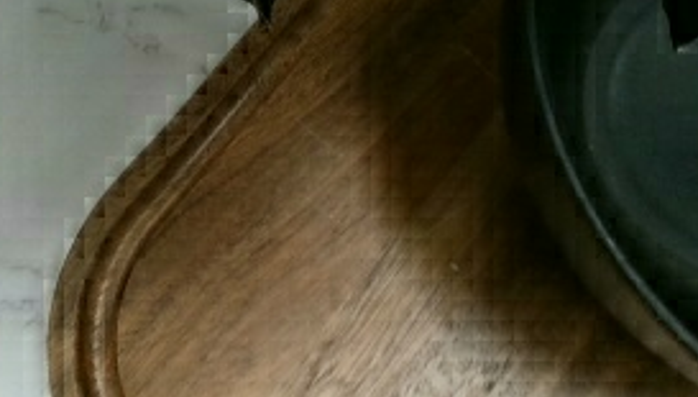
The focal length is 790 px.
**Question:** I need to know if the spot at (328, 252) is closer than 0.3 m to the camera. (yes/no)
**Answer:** Yes.

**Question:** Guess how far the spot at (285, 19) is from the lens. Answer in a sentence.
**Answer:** It's 0.209 m away.

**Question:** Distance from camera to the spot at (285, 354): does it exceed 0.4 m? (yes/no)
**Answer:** No.

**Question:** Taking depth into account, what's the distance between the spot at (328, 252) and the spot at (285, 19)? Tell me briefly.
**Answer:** Close to 0.063 m.

